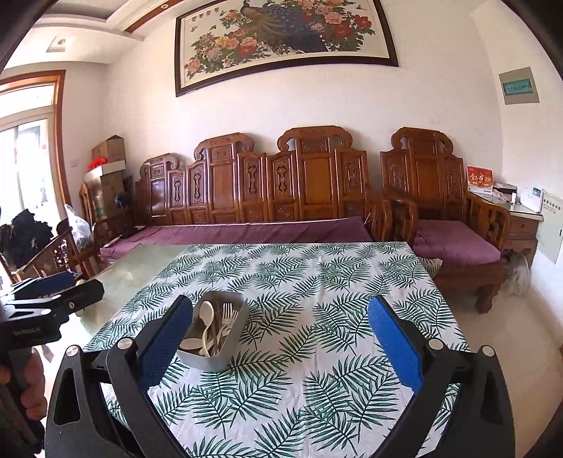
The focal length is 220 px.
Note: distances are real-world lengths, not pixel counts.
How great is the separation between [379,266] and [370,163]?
989mm

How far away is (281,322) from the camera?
19.04 inches

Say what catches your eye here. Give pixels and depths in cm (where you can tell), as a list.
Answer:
- palm-leaf tablecloth (317, 282): 62.1 cm
- grey metal tin (231, 337): 40.2 cm
- side cabinet (521, 226)

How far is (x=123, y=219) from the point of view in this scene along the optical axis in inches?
65.09

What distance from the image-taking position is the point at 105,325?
1.516 feet

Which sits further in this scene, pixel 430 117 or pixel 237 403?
pixel 430 117

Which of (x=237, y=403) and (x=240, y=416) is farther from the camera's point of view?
(x=237, y=403)

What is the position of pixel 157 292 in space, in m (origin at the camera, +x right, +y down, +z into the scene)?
(-0.413, 0.184, 0.630)

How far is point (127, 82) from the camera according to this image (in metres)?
1.452

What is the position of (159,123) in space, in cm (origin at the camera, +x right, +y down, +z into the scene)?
(-111.6, -105.2, 157.4)

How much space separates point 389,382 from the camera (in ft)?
0.953

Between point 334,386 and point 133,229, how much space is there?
6.663 ft

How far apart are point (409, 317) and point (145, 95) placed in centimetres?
252.5

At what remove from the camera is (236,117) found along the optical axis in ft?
4.744

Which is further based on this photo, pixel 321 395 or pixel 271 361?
pixel 271 361

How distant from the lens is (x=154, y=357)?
0.070 meters

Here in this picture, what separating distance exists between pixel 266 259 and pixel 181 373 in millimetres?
503

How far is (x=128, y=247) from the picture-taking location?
1.331 m
